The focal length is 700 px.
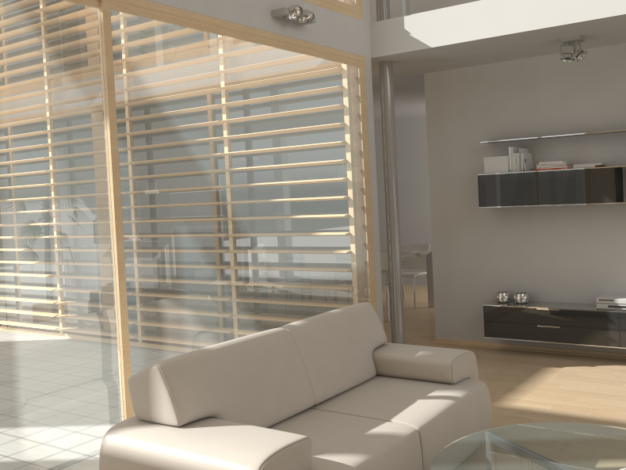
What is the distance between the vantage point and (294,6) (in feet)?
16.0

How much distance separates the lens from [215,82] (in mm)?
4483

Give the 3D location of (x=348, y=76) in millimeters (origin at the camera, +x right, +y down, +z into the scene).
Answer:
(290, -1301, 5730)

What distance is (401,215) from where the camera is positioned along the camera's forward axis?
11513 millimetres

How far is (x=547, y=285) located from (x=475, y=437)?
11.2 ft

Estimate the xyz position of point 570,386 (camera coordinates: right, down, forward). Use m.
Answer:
(1.95, 1.15, 5.28)

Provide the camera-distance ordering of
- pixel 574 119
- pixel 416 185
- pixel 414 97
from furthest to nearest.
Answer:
pixel 416 185 > pixel 414 97 > pixel 574 119

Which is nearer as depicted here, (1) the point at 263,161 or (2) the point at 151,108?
(2) the point at 151,108

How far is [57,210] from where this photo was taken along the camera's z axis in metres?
3.60

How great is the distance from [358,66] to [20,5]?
9.93 ft

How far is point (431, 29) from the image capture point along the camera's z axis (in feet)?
18.6

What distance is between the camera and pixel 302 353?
376 centimetres

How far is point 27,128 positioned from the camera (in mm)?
3467

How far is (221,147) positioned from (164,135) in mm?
478

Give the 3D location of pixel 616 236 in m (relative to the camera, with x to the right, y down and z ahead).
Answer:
(2.62, 0.01, 5.98)

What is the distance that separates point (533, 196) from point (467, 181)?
0.83 meters

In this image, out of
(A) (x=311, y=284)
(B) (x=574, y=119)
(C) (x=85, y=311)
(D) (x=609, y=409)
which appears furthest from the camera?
(B) (x=574, y=119)

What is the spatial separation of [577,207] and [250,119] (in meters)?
3.15

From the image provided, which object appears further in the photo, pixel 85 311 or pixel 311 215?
pixel 311 215

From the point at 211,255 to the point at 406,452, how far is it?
6.04 feet

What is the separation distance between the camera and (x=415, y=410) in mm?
3571

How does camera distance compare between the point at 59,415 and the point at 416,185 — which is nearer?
the point at 59,415

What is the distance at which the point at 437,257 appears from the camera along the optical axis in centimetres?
700
